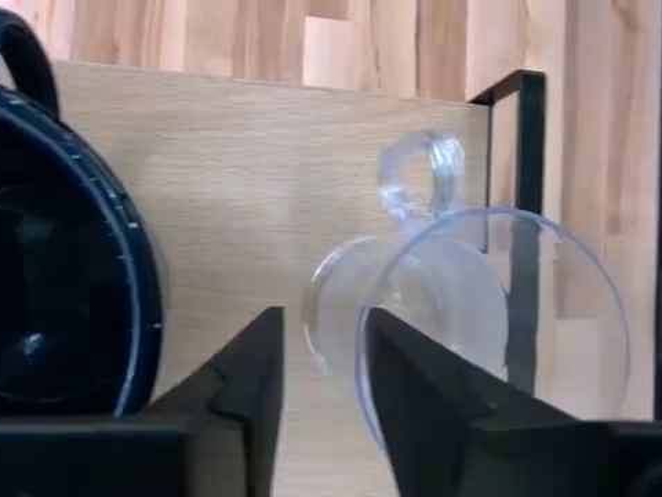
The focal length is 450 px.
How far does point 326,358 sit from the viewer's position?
18.7 cm

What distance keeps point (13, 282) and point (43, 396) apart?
0.147 feet

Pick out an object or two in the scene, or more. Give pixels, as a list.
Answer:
- glass cup (495, 332)

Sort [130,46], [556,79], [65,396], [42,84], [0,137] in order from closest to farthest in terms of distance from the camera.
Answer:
1. [0,137]
2. [42,84]
3. [65,396]
4. [130,46]
5. [556,79]

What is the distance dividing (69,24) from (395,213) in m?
0.281

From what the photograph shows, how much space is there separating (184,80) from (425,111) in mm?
105

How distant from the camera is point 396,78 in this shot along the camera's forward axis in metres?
0.363

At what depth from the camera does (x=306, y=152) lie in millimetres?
189

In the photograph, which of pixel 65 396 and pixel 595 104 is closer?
pixel 65 396

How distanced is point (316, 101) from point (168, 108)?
2.41 inches

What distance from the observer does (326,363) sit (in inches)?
7.38

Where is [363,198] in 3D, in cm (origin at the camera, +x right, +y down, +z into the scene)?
(1.3, -2.2, 19.4)

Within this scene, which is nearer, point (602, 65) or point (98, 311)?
point (98, 311)

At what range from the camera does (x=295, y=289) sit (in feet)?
0.609

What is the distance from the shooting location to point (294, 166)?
0.187 m

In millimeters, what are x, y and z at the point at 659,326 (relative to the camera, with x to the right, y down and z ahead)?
(281, 67, 406)

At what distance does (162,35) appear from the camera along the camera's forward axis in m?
0.320

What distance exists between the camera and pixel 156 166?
17.4 cm
